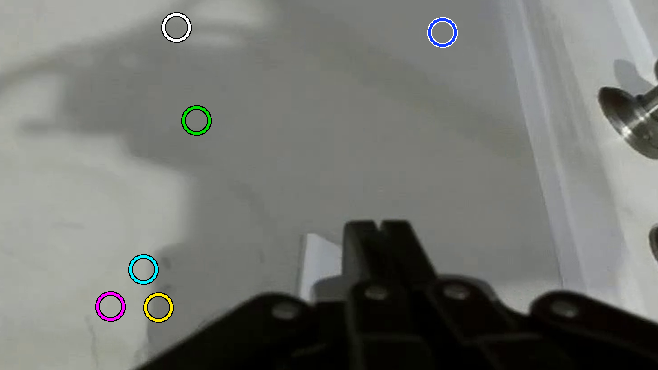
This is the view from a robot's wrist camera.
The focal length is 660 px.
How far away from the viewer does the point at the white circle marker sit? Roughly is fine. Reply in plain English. It's about 29 centimeters away.
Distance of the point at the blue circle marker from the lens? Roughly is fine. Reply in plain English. Around 43 centimeters.
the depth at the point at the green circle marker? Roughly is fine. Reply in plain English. Depth: 26 centimeters.
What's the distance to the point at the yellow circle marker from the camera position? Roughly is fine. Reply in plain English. The camera is 20 centimeters from the point at the yellow circle marker.
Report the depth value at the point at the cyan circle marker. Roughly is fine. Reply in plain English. Roughly 21 centimeters.
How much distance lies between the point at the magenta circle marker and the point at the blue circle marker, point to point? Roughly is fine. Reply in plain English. approx 31 centimeters
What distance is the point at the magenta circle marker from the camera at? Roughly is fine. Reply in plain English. Looks like 19 centimeters.
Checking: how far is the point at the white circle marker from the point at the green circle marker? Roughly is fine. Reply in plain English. They're about 5 centimeters apart.
